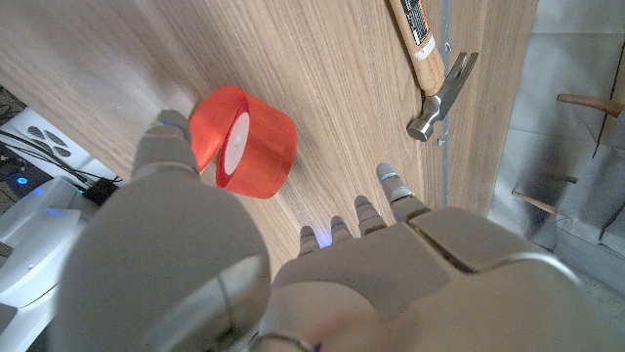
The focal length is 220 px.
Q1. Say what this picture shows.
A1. A grey robotic hand is over a wooden table with a red-orange roll of ribbon and a hammer on it.

Q2. Which one is less deep in the scene, the spot at 463,119 or the hammer at pixel 429,59? Use a full sentence.
A2. In the comparison between the spot at 463,119 and the hammer at pixel 429,59, the closer to the camera is the hammer at pixel 429,59.

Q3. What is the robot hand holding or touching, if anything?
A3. The thumb is at the edge of the red-orange ribbon roll and may be touching it, but the hand isn't gripping anything.

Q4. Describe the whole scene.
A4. A grey robotic hand reaches over a wood-grain table that holds a roll of red-orange ribbon and a claw hammer with a wooden handle. On the left, past the table edge, there is white equipment with cables and a small blue light. On the right, beyond the table, there is a pale floor and grey furniture with wooden legs or arms.

Q5. Looking at this photo, what's the depth of the spot at 536,84? Use a full sentence.
A5. The estimated depth of the spot at 536,84 from the camera is 50.7 centimetres.

